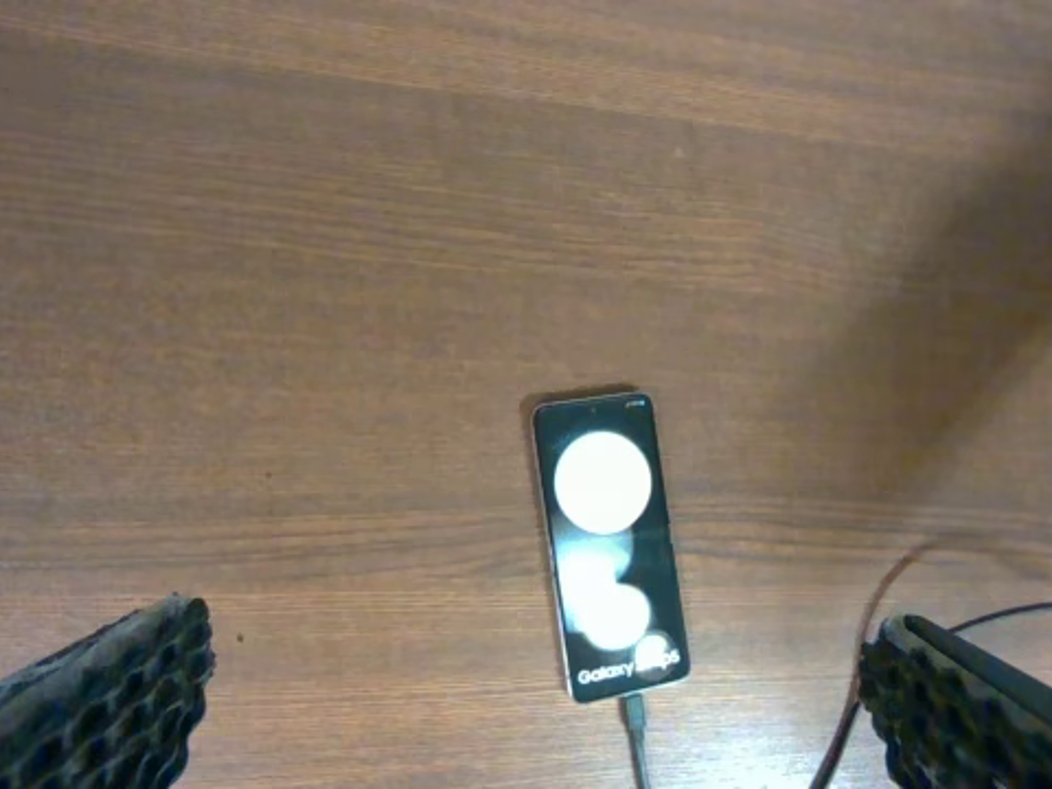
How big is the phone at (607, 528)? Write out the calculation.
Actual size ≈ 16.4 cm
Endpoints: (589, 397), (631, 690)
Apparent size = √((631 - 589)² + (690 - 397)²) = 296 px
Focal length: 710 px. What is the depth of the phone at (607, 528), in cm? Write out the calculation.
Distance from the camera = focal length × actual size / apparent size = 710 × 16.4 / 296 = 39.3 cm
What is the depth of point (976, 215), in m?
0.49
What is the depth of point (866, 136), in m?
0.47
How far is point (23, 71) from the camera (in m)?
0.36
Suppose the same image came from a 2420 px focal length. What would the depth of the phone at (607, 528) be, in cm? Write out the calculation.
Distance from the camera = focal length × actual size / apparent size = 2420 × 16.4 / 296 = 134.1 cm
